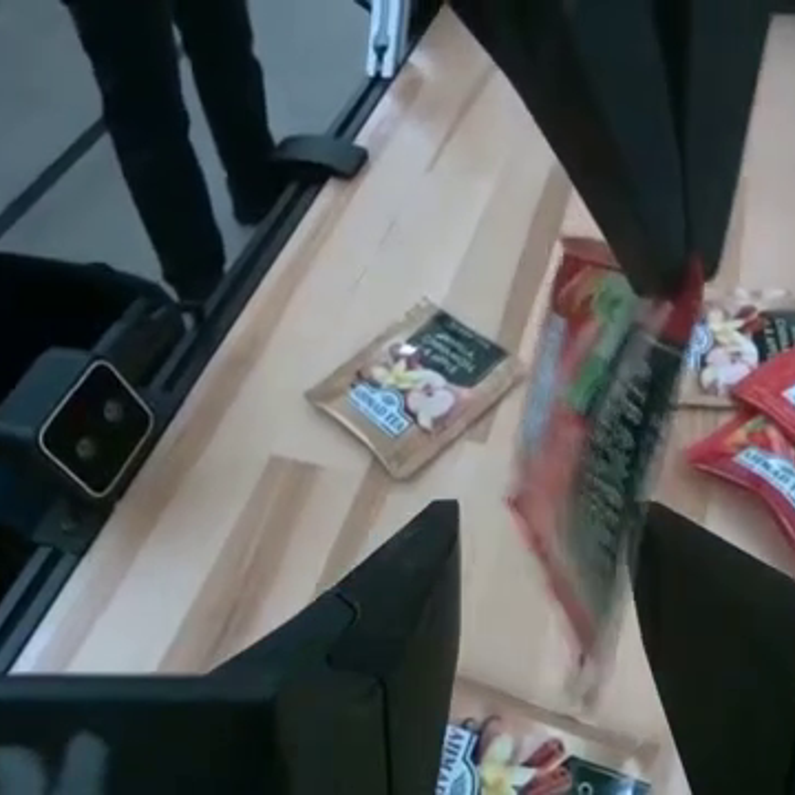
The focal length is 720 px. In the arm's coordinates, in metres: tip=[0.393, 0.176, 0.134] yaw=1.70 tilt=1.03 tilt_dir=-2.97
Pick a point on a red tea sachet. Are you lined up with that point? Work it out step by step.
Red tea sachet: pixel (597, 451)
Spot straight below the gripper: (545, 744)
Error right in the picture ≈ 0.008 m
Error up in the picture ≈ 0.009 m
Picture right, in the arm's axes = (cos(yaw), sin(yaw)) = (cos(1.70), sin(1.70)) = (-0.129, 0.992)
Picture up, in the arm's axes = (-sin(yaw), cos(yaw)) = (-0.992, -0.129)
Move = error right · picture right + error up · picture up = 0.008 · (-0.129, 0.992) + 0.009 · (-0.992, -0.129) = (-0.010, 0.007) m
New position = tip + move = (0.393, 0.176) + (-0.010, 0.007) = (0.383, 0.183) m
Distance to move = √((-0.010)² + 0.007²) = 0.012 m
Lined up (within 0.02 m)? 0.012 < 0.02, so yes
